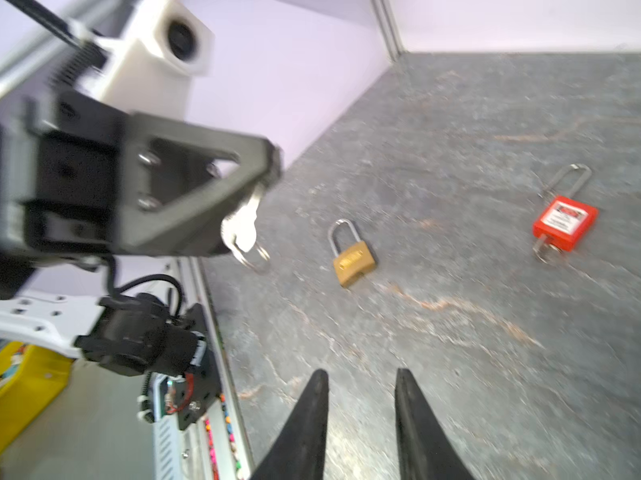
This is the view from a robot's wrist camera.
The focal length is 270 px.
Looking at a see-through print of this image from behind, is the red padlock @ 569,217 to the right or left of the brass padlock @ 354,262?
left
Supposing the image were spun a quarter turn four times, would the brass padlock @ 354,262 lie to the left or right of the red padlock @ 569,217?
left
